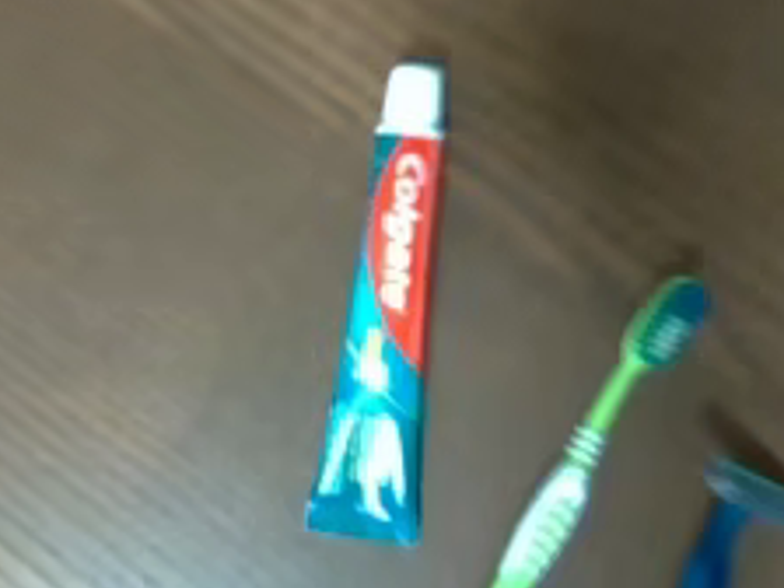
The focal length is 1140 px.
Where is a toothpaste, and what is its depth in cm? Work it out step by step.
Location: (362, 505)
Endpoints: (362, 538), (393, 70)
Size in the image = √((393 − 362)² + (538 − 70)²) = 469 px
Actual size ≈ 14.7 cm
Distance = focal length × actual size ÷ size in the image = 1140 × 14.7 ÷ 469 = 35.7 cm
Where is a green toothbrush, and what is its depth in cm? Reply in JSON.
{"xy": [673, 313], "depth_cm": 35.9}
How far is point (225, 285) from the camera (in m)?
0.366
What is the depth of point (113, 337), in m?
0.363
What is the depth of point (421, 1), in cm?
38.4
